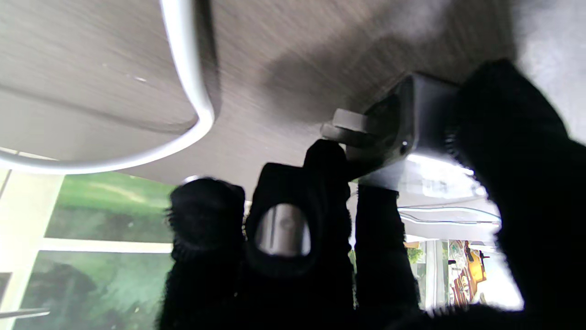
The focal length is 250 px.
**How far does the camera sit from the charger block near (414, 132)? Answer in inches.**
2.8 inches

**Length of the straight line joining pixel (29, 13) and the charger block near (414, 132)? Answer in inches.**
4.4 inches

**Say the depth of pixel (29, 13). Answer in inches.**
2.6 inches

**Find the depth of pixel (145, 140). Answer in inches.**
6.0 inches

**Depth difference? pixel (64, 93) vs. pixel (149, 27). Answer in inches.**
1.5 inches

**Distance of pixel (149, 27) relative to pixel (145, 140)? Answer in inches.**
4.0 inches

